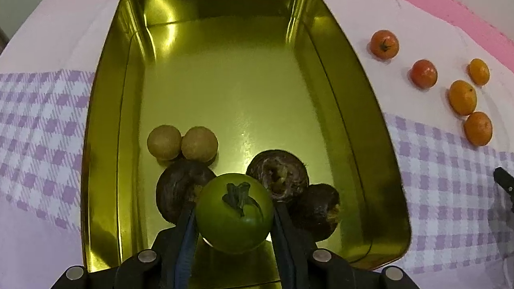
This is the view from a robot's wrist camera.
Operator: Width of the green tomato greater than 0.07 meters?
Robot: nope
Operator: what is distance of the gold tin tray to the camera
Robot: about 0.204 meters
